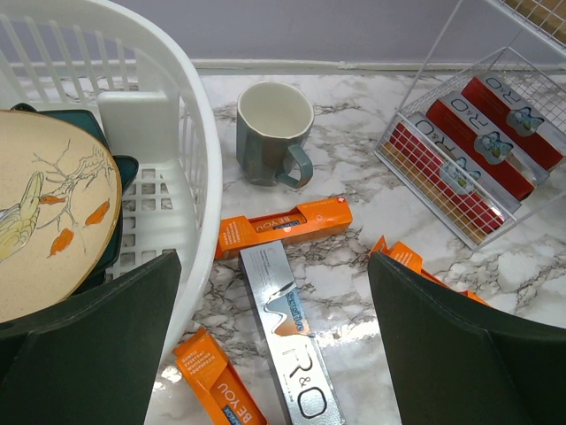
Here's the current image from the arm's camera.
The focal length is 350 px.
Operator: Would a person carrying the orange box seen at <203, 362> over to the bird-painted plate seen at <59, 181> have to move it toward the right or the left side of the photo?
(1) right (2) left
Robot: 2
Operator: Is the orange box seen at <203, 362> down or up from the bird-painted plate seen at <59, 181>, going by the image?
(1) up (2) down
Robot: 2
